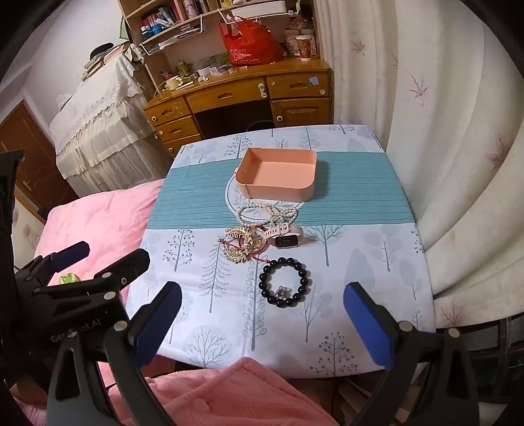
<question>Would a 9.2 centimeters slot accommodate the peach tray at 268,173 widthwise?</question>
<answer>no</answer>
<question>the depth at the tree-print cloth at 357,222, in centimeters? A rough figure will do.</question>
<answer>37 centimeters</answer>
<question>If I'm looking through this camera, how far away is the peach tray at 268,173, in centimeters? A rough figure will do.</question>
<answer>49 centimeters</answer>
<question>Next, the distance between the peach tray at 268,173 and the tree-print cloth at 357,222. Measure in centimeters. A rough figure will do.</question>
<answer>24 centimeters</answer>
